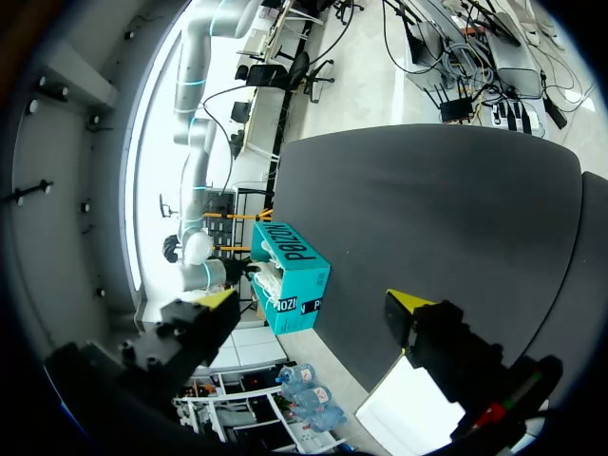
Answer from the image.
**Question:** What is the depth value of point (460, 286)? Reply in plain English.
**Answer:** The camera is 10.5 inches from point (460, 286).

**Question:** Who's farther from the camera here, point (468, 233) or point (293, 226)? Reply in plain English.
**Answer:** Point (293, 226).

**Question:** Verify: point (219, 370) has smaller depth from the camera than point (287, 382).
**Answer:** no

**Question:** Could you estimate how far point (328, 339) is from the camera? Reply in plain English.
**Answer:** The camera is 23.8 inches from point (328, 339).

**Question:** How far are point (293, 226) and point (287, 382) from each other? Reply in plain English.
**Answer:** Straight line: 82.7 inches.

**Question:** Checking: how far is point (275, 336) from my camera right now? Reply in plain English.
**Answer:** Depth: 121.8 inches.

